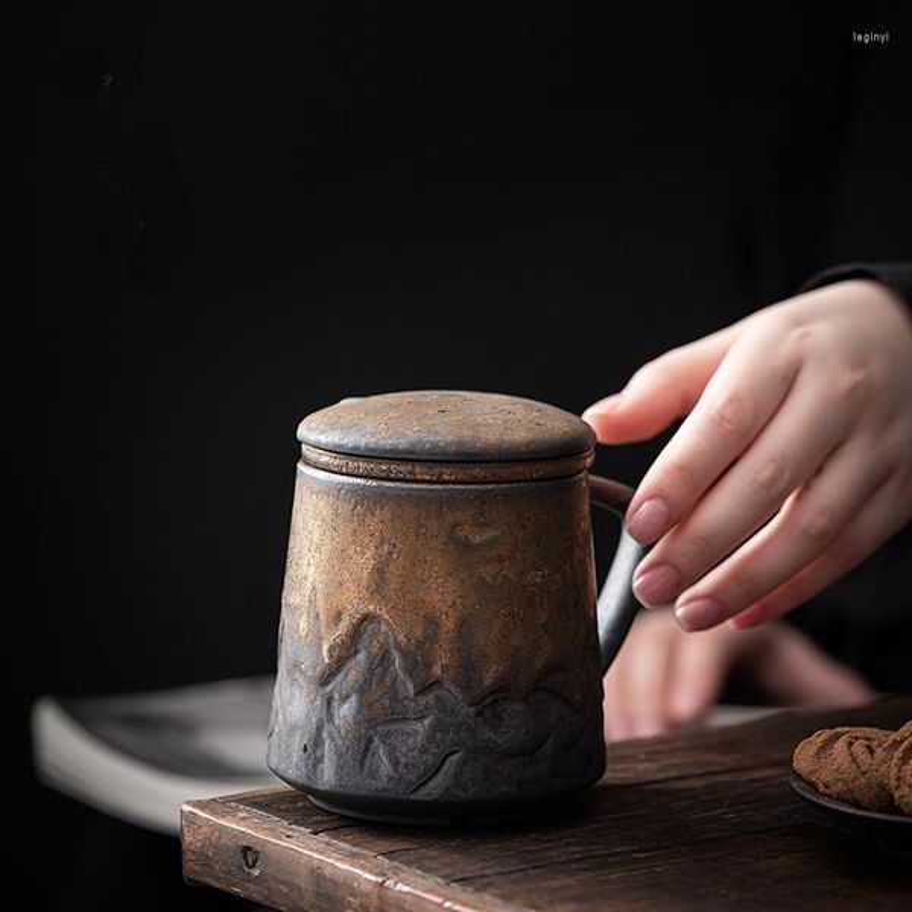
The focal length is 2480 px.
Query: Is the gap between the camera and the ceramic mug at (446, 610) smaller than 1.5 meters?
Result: Yes
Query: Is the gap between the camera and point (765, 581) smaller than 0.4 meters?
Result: No
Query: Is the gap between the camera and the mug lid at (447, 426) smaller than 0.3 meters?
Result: No
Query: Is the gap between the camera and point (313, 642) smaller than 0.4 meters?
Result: No
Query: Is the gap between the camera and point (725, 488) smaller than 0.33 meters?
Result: No
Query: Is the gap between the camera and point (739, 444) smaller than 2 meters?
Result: Yes
